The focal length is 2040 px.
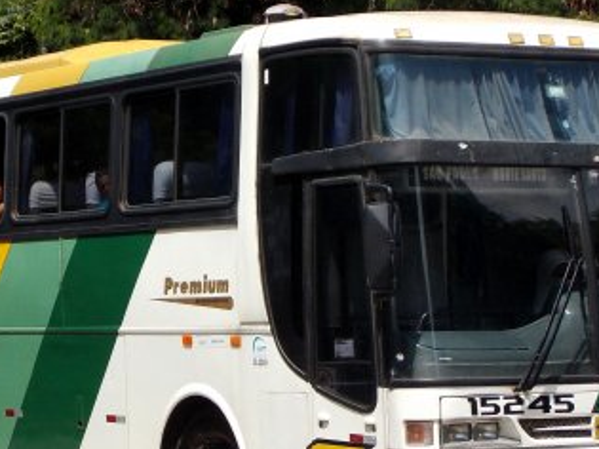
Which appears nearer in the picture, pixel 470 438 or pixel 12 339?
pixel 470 438

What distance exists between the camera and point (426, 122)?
464 inches

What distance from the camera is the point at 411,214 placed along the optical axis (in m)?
11.5

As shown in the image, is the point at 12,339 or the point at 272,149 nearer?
the point at 272,149

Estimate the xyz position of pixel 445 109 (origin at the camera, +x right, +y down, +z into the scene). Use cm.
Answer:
(85, -67, 1190)

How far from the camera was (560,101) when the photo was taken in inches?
484

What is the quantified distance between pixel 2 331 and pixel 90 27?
667cm

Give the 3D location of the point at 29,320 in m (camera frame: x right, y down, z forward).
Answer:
(-1.96, 0.70, 14.79)

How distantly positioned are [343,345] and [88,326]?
9.51 ft

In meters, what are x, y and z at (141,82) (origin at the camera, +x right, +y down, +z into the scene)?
(-1.06, -0.95, 13.73)

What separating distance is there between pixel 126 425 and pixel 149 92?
7.39 ft

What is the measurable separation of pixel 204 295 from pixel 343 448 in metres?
1.71

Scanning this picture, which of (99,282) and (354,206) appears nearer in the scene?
(354,206)

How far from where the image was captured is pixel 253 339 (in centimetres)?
1248

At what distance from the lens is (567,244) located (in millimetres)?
11829

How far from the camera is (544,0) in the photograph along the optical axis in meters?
18.3

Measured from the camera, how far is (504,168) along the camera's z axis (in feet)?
38.6

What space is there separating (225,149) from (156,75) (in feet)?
3.49

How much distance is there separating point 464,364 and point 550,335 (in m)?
0.57

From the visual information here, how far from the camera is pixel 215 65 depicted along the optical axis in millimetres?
12955

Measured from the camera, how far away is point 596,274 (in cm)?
1182
